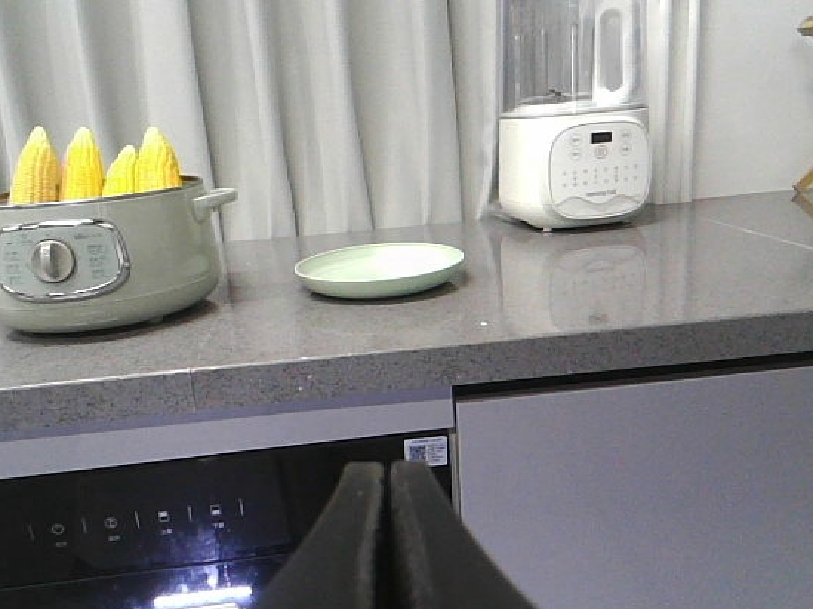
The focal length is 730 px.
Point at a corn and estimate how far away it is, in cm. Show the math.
Location: (92, 163)
Edge pixels: (64, 163), (102, 163)
Span in pixels = 102 - 64 = 38 px
Real span ~ 4.2 cm
Distance = focal length * real span / span in pixels = 730 * 4.2 / 38 = 80.7 cm
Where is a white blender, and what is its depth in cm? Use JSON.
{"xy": [573, 120], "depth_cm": 103.7}
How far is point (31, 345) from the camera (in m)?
0.734
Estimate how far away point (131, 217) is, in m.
0.716
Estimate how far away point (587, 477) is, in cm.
71.2
